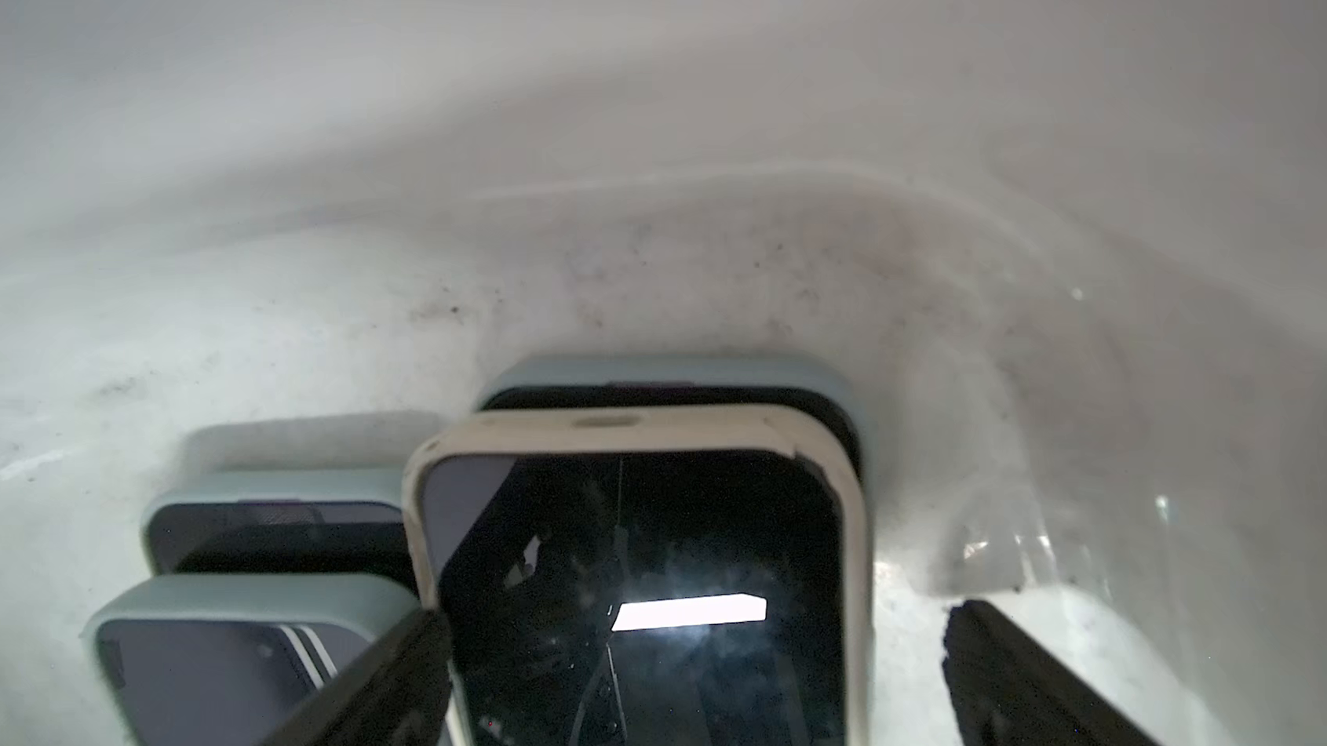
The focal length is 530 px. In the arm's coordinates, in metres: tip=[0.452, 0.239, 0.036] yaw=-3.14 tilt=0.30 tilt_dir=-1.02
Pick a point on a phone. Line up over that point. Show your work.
Phone: at (626, 681)
Going straight down, the gripper lands at: (696, 637)
Offset right in the image ≈ -0.012 m
Offset up in the image ≈ -0.009 m
Image right, in the arm's axes = (cos(yaw), sin(yaw)) = (cos(-3.14), sin(-3.14)) = (-1.000, -0.002)
Image up, in the arm's axes = (-sin(yaw), cos(yaw)) = (0.002, -1.000)
Move = offset right × image right + offset up × image up = -0.012 × (-1.000, -0.002) + (-0.009) × (0.002, -1.000) = (0.012, 0.009) m
Target = tip + move = (0.452, 0.239) + (0.012, 0.009) = (0.464, 0.248) m
Length of the move = √(0.012² + 0.009²) = 0.015 m
Lined up already (within 0.02 m)? 0.015 < 0.02, so yes
